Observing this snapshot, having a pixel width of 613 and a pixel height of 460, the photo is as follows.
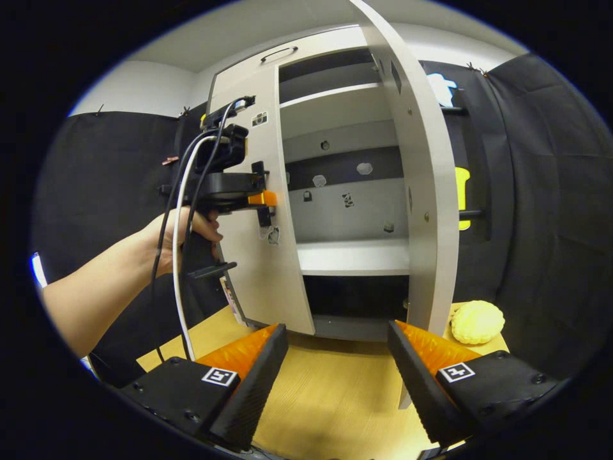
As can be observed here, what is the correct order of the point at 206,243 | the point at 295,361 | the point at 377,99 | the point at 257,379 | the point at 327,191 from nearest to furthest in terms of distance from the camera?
the point at 257,379, the point at 206,243, the point at 377,99, the point at 295,361, the point at 327,191

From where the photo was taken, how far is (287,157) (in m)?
0.675

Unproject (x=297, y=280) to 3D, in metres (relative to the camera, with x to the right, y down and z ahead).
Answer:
(-0.022, 0.126, 0.439)

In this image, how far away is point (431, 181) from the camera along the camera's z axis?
0.353ft

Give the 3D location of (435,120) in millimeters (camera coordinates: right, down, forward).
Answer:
(75, -78, 89)

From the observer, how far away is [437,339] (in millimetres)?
90

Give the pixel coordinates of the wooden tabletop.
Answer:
(332, 409)

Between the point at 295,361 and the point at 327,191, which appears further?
the point at 327,191

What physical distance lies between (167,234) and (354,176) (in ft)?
1.768

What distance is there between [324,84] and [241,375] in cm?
77.9

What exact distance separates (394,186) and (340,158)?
0.642ft

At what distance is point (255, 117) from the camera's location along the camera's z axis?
0.393 m

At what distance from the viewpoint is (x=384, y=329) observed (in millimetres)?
430

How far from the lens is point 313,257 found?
0.538 metres

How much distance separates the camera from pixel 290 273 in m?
0.441

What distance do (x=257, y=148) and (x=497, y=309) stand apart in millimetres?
828

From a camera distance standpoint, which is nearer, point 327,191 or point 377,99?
point 377,99

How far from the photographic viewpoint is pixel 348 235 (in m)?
0.650
